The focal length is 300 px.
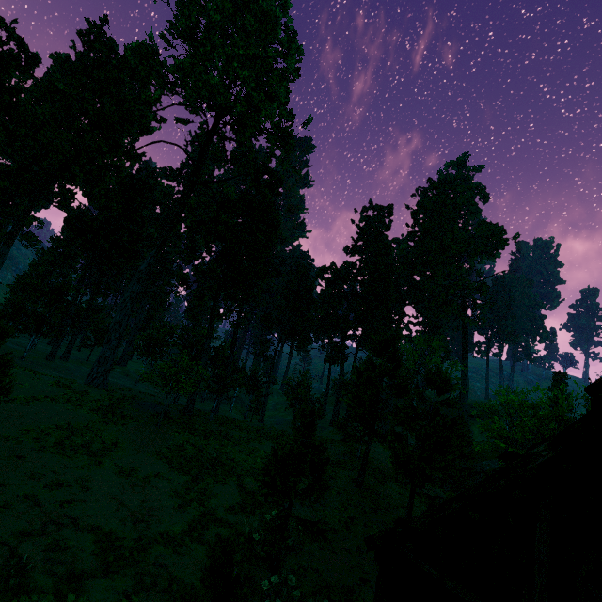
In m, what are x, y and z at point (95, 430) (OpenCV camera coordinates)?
(-13.04, 8.20, 19.09)

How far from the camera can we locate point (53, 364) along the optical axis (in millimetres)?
30781

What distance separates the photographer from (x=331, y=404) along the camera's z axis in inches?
2564

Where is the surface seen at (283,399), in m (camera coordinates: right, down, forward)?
(-3.29, 18.60, 56.97)

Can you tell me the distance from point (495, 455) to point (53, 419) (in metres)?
36.5

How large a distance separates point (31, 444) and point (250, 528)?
516 inches

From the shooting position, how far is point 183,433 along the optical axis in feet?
74.2

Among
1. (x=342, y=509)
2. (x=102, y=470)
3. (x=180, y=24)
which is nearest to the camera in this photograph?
(x=102, y=470)

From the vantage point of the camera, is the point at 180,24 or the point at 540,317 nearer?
the point at 180,24

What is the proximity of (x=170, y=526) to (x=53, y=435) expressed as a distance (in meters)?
10.9

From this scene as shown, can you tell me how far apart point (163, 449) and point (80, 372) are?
18.2 m

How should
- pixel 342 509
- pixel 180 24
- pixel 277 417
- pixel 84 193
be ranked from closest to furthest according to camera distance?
pixel 342 509
pixel 180 24
pixel 84 193
pixel 277 417

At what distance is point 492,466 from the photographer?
27.7 metres

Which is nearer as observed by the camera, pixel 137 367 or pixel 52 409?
pixel 52 409

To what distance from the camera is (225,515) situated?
14312 mm

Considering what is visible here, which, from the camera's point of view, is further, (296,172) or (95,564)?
(296,172)

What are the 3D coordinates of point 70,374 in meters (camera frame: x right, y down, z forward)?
(-22.56, 7.21, 29.41)

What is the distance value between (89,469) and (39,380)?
12.8 metres

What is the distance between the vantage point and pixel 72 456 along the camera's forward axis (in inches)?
644

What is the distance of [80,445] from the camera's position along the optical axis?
17.7 meters

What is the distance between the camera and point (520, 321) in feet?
254

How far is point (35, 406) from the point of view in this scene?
20328mm

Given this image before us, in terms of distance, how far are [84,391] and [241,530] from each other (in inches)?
741
